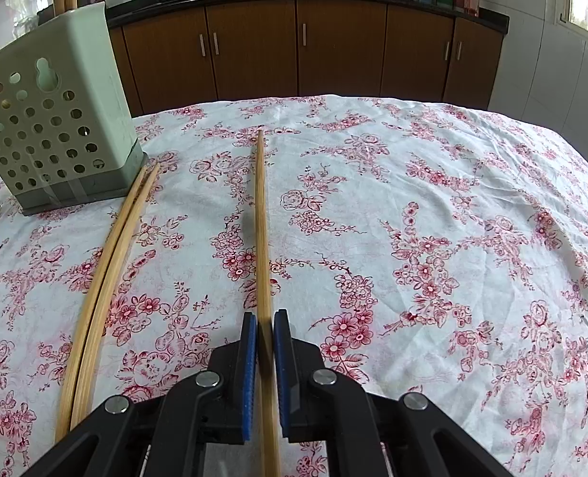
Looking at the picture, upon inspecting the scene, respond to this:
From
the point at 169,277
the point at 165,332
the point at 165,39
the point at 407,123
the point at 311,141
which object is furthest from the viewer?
the point at 165,39

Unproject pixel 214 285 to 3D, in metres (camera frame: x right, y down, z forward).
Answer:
(-0.039, 0.023, 0.142)

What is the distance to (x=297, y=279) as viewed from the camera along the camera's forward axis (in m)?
0.146

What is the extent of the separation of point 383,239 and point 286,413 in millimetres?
121

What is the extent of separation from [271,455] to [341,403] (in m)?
0.049

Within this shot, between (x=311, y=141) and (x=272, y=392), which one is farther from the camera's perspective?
(x=311, y=141)

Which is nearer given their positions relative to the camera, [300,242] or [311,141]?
[300,242]

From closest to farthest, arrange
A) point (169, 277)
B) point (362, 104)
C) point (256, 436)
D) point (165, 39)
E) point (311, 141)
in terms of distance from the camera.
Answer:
point (256, 436), point (169, 277), point (311, 141), point (362, 104), point (165, 39)

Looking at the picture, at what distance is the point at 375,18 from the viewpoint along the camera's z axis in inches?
39.77

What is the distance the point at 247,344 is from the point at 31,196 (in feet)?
0.754

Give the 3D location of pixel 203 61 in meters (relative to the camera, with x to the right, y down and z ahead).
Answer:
(-0.374, -0.781, 1.081)

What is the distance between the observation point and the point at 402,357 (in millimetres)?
118

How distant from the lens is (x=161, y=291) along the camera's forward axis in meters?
0.139

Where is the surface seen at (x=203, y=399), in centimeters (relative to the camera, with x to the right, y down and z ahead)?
(-2.3, 4.3, 6.8)

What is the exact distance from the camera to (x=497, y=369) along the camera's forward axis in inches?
4.27

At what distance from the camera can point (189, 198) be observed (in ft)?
0.622

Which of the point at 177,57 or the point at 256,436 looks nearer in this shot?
the point at 256,436

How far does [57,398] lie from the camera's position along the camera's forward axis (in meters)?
0.092

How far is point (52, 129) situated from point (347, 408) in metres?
0.224

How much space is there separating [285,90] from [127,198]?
126.5 centimetres

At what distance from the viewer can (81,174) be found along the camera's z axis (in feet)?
0.566

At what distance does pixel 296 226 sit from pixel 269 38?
1.228 metres

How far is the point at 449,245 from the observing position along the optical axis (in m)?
0.164
